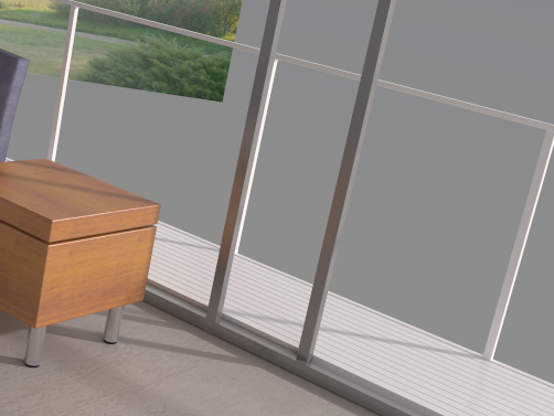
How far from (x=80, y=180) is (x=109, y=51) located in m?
20.9

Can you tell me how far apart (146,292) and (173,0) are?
20784mm

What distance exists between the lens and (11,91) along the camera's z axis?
3.89 metres

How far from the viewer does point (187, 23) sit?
24.4 metres

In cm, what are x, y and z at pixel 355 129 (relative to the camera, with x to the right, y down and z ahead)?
(28, -28, 359)

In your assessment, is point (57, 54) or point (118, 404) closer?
point (118, 404)

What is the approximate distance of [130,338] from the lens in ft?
12.4

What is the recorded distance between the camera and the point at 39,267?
320 centimetres

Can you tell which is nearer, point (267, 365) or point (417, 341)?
point (267, 365)

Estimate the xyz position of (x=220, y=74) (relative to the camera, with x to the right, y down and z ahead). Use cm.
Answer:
(-146, -342, 2501)

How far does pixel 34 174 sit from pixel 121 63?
21.1 m

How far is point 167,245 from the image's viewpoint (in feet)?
15.6

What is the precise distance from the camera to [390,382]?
3743mm

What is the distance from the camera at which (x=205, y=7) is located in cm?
2439

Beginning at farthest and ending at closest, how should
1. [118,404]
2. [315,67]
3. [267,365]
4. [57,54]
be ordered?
[57,54] > [315,67] > [267,365] > [118,404]

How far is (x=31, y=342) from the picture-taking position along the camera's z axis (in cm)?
333

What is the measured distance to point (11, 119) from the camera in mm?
3938

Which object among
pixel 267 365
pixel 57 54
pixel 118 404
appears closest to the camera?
pixel 118 404

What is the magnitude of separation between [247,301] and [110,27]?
2059cm

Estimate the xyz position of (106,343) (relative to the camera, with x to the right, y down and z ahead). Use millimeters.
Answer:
(-648, 516, 3685)

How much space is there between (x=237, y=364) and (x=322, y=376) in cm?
33

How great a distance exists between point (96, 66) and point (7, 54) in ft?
67.6

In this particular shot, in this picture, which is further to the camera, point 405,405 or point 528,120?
point 528,120
